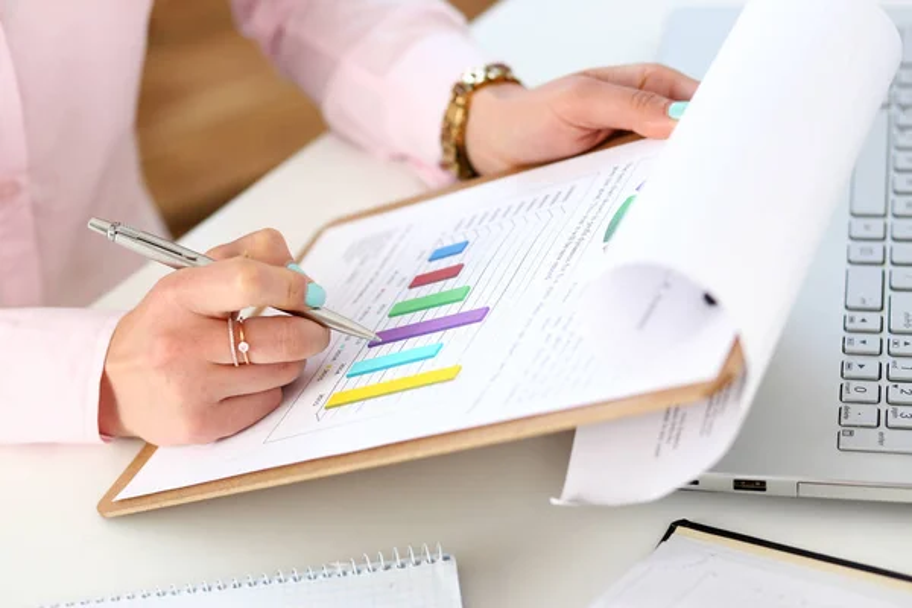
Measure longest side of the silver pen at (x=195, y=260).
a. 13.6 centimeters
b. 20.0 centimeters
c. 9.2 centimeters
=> a.
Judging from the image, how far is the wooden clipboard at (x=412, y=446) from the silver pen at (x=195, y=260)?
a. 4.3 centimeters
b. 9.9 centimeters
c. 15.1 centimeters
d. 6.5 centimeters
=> c.
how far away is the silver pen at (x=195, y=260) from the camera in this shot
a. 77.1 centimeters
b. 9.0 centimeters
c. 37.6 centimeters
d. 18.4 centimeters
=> a.
